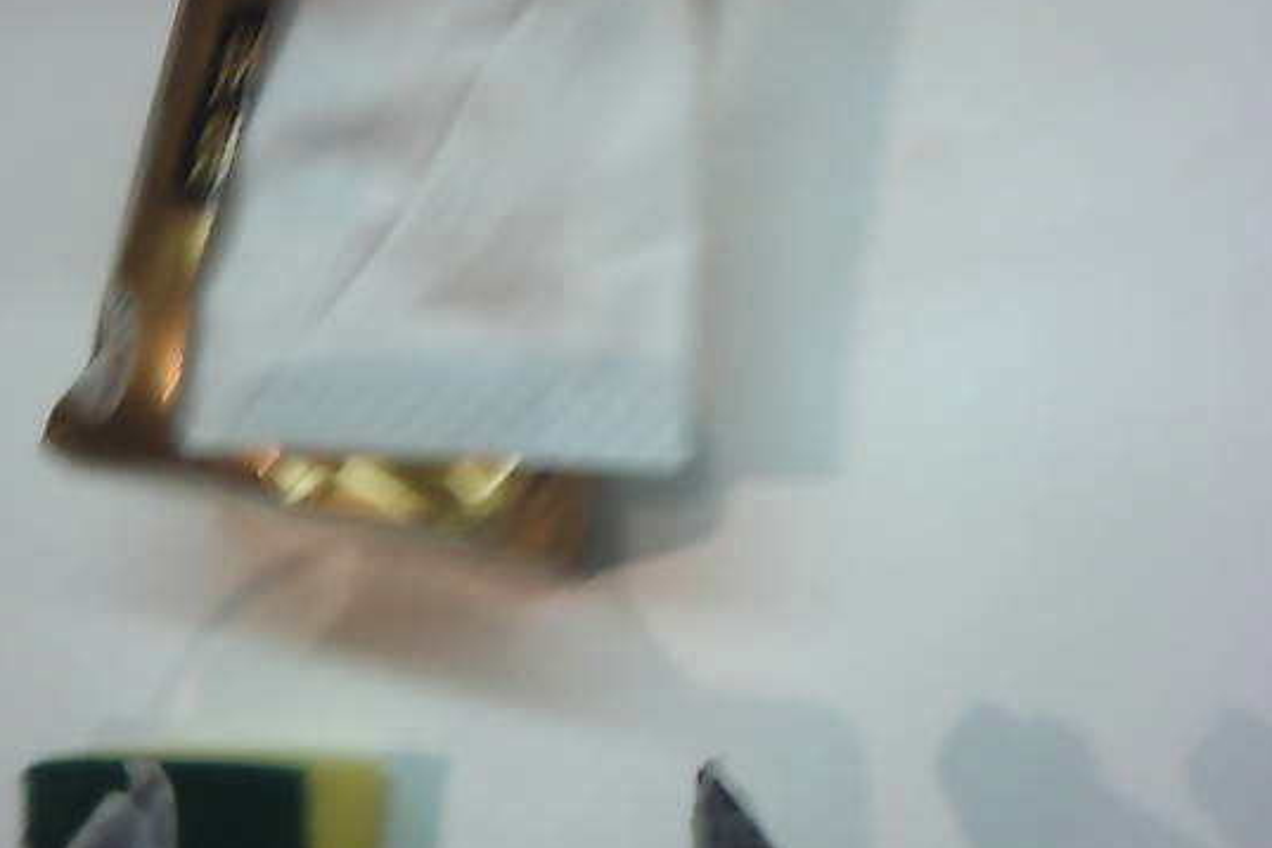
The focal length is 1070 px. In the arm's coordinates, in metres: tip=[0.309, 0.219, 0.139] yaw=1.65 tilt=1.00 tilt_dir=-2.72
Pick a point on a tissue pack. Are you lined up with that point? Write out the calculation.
Tissue pack: pixel (429, 178)
Spot straight below the gripper: (778, 785)
Gap right in the image ≈ -0.034 m
Gap up in the image ≈ 0.092 m
Image right, in the arm's axes = (cos(yaw), sin(yaw)) = (cos(1.65), sin(1.65)) = (-0.079, 0.997)
Image up, in the arm's axes = (-sin(yaw), cos(yaw)) = (-0.997, -0.079)
Move = gap right * image right + gap up * image up = -0.034 * (-0.079, 0.997) + 0.092 * (-0.997, -0.079) = (-0.089, -0.041) m
Goal = tip + move = (0.309, 0.219) + (-0.089, -0.041) = (0.220, 0.178) m
Length of the move = sqrt((-0.089)^2 + (-0.041)^2) = 0.098 m
Lined up (within 0.02 m)? 0.098 >= 0.02, so no
